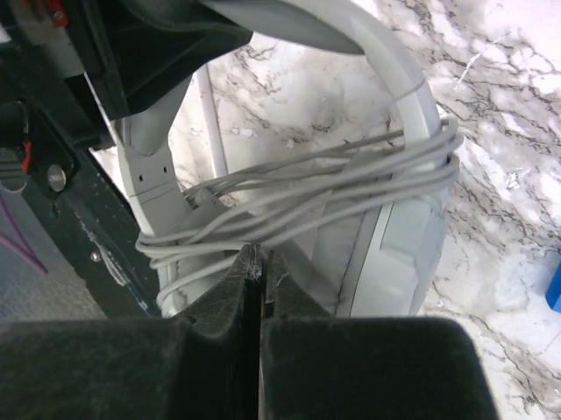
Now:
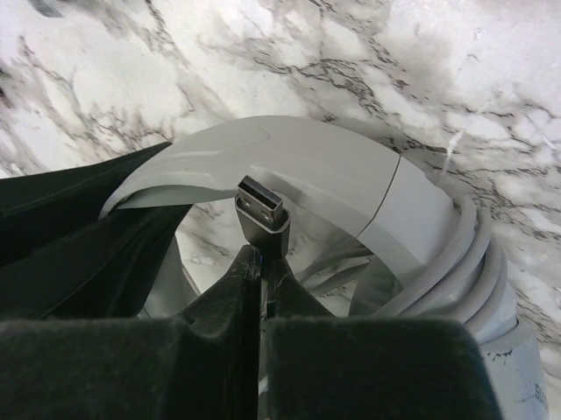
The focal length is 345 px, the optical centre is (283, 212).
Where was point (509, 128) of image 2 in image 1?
[509, 56]
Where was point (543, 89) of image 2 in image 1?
[534, 34]
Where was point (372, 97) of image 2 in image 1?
[429, 19]
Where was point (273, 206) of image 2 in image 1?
moved
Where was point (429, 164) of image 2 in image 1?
[452, 73]
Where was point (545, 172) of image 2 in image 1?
[522, 89]
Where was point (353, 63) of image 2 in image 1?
out of view
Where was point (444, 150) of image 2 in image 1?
[465, 64]
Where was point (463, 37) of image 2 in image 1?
out of view
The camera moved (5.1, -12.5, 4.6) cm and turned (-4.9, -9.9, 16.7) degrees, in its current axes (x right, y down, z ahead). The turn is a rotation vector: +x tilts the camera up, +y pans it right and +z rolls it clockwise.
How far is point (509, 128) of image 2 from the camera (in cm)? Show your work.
Match in image 1: (509, 56)
Lens distortion: small
With the camera's turn undone = (509, 56) rotated by (4.9, 9.9, -16.7) degrees = (548, -86)
Disparity in y = -86 − 128 = -214 px
Pixels from centre = -86 − 212 = -298 px
Depth = (focal length × move down − pixels from centre × move ahead) / disparity = (345 × (-12.5) − (-298) × 4.6) / (-214) = (-4312.5 − (-1370.8)) / (-214) = -2941.7 / (-214) = 13.7 cm
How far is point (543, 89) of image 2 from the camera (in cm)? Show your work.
Match in image 1: (534, 34)
Lens distortion: small
With the camera's turn undone = (534, 34) rotated by (4.9, 9.9, -16.7) degrees = (574, -126)
Disparity in y = -126 − 89 = -215 px
Pixels from centre = -126 − 212 = -338 px
Depth = (focal length × move down − pixels from centre × move ahead) / disparity = (345 × (-12.5) − (-338) × 4.6) / (-215) = (-4312.5 − (-1554.8)) / (-215) = -2757.7 / (-215) = 12.8 cm
